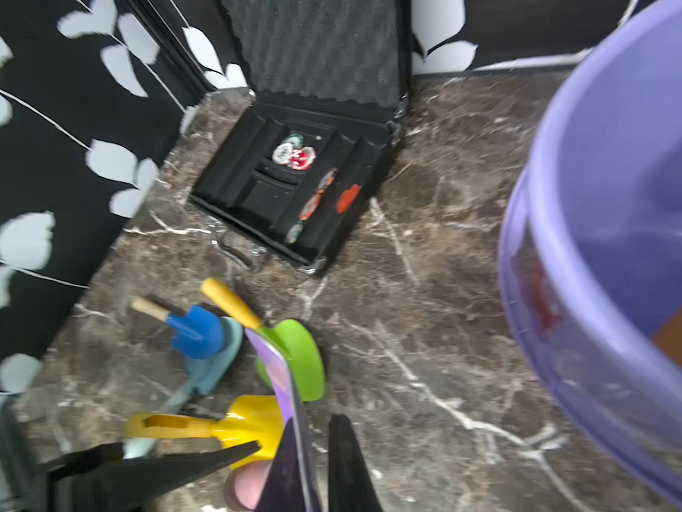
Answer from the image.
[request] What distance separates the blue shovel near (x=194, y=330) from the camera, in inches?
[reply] 14.6in.
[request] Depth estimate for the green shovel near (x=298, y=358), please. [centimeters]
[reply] 31.9cm.
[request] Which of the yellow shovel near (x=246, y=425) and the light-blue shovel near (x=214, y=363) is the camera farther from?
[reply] The light-blue shovel.
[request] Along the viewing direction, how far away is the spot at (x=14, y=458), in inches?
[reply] 16.0in.
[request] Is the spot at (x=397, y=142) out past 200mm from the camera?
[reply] Yes.
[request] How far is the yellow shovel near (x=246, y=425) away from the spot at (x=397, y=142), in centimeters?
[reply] 35.2cm.
